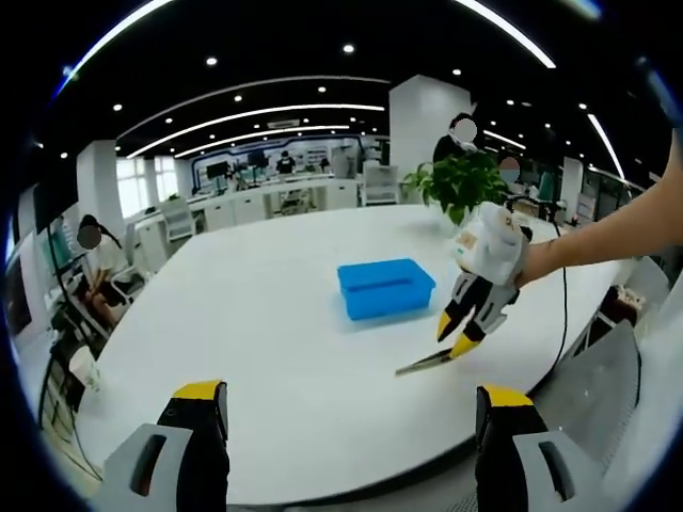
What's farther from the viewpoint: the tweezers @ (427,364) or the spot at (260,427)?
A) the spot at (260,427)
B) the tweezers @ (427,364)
B
